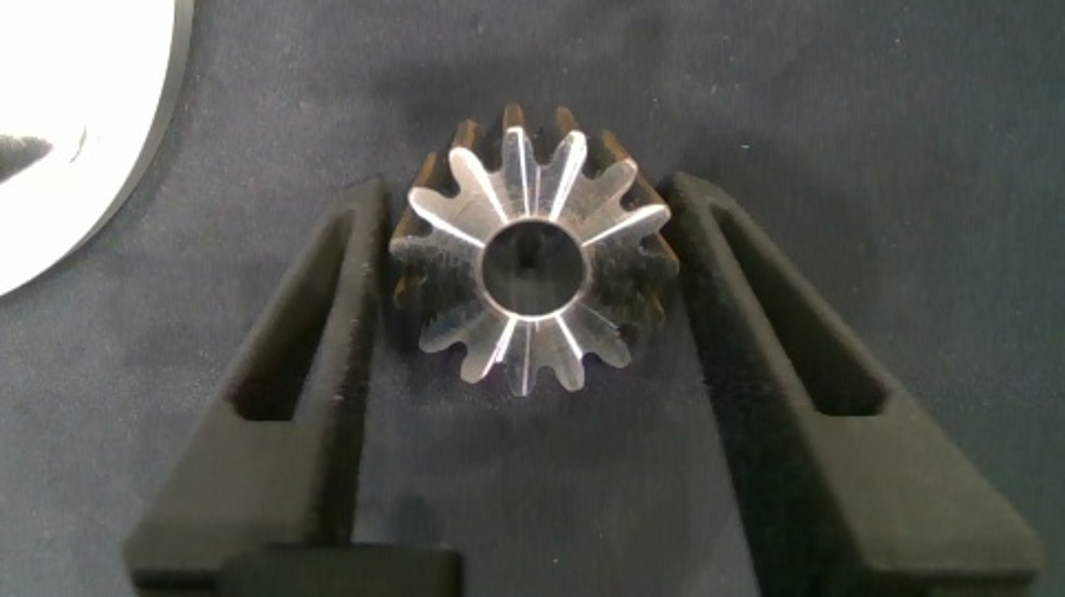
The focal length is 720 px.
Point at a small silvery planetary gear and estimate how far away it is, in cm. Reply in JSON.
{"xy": [539, 269], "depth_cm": 10.7}
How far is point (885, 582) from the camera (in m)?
0.06
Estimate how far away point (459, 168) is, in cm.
10.8
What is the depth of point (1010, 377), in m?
0.13
